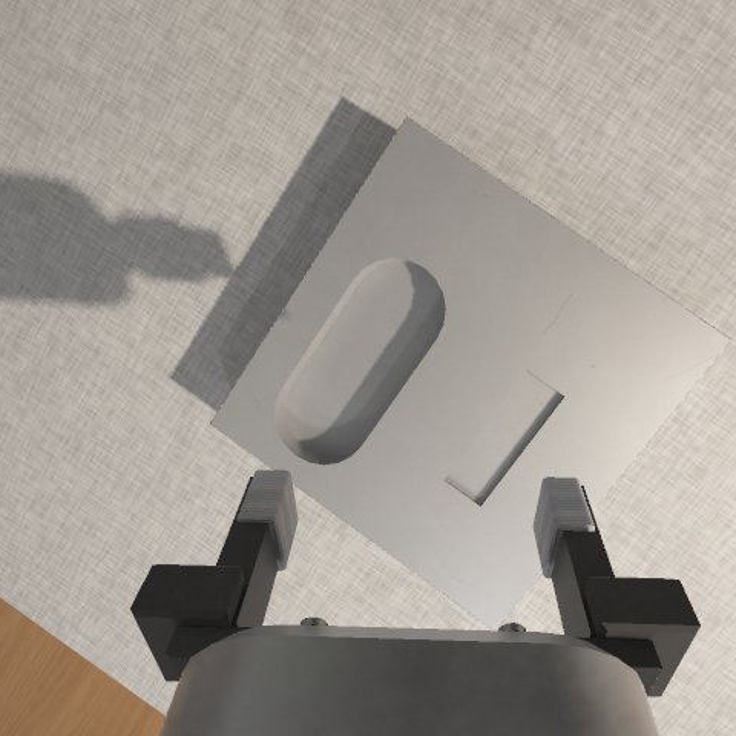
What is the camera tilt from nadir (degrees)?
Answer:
13
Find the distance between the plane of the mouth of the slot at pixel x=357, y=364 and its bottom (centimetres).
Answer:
1.5
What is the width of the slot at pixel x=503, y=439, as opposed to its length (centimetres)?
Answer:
2.1
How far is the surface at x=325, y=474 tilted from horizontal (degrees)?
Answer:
0
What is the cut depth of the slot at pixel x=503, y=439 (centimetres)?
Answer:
0.3
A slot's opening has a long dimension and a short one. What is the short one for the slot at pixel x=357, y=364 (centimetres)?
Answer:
4.7
